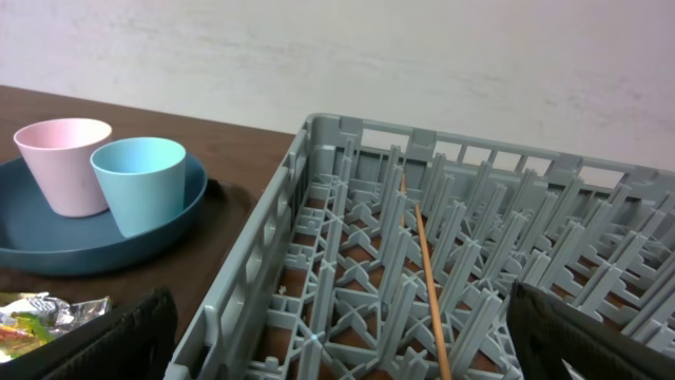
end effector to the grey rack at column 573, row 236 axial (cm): 19
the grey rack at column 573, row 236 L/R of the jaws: right
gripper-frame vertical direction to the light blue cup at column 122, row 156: down
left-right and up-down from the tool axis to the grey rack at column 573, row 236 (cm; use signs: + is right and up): (22, -10)
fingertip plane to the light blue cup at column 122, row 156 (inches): 9
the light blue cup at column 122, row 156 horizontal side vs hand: left
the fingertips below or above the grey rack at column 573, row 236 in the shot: below
